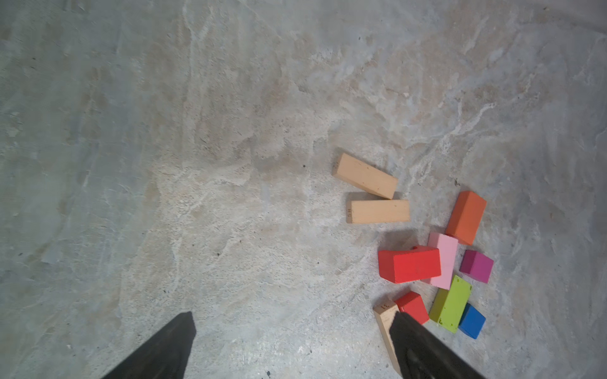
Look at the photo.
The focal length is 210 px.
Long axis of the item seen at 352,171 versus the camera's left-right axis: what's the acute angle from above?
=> 20 deg
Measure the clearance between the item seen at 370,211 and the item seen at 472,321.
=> 13 cm
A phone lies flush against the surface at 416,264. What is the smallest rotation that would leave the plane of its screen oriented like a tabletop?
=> 2 deg
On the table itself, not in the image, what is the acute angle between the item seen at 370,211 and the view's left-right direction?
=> 1 deg
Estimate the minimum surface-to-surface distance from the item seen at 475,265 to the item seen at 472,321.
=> 3 cm
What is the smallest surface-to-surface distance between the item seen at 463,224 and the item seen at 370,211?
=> 6 cm
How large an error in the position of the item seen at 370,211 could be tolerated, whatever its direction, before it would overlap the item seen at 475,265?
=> 10 cm
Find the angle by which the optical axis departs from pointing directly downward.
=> 15 deg
